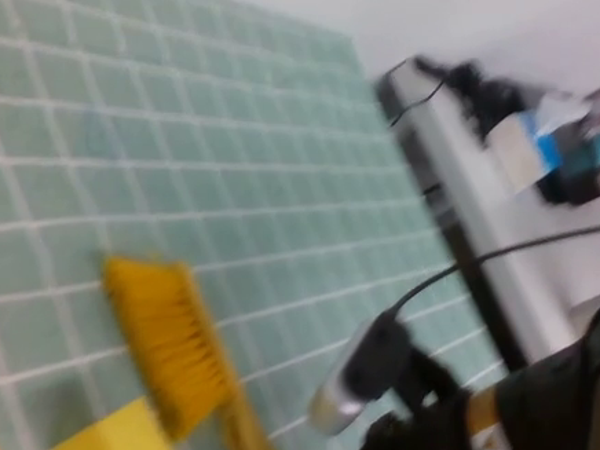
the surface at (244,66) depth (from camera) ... 0.74 m
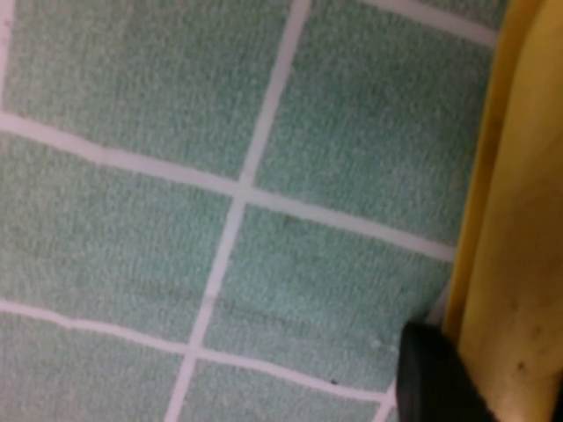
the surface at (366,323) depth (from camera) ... 0.12 m
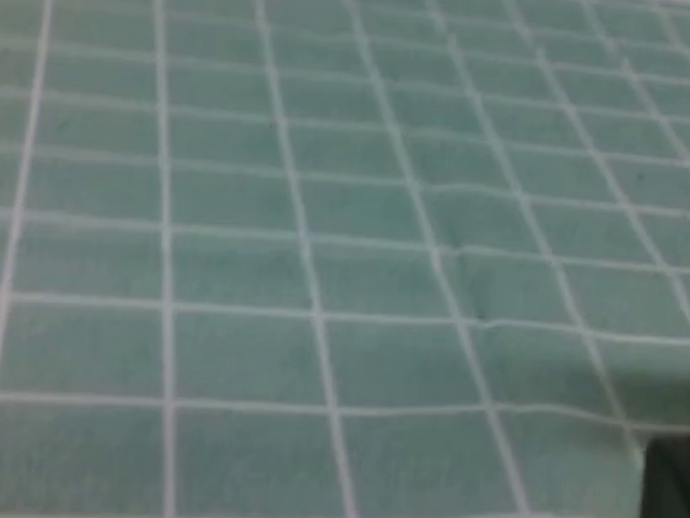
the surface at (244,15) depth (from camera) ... 0.48 m
